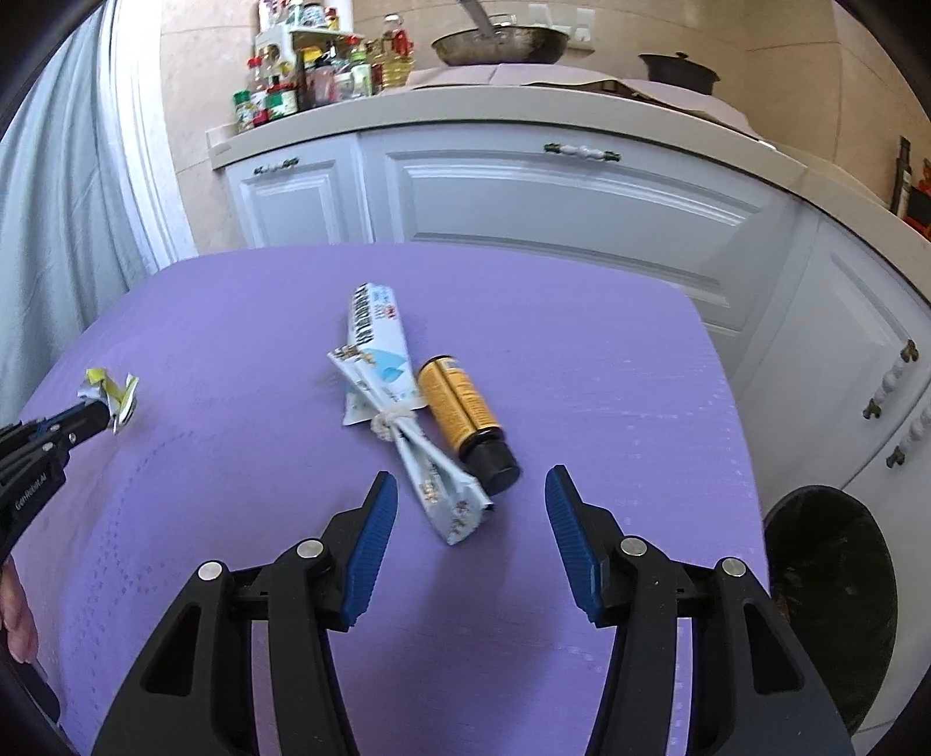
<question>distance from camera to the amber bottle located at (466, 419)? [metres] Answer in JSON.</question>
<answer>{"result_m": 0.151}</answer>
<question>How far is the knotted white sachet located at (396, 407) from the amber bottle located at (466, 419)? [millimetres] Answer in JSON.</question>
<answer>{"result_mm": 37}</answer>
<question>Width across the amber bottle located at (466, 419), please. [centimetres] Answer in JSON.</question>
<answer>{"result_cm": 2.4}</answer>
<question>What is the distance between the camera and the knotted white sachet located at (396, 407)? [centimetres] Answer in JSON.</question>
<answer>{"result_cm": 16.6}</answer>
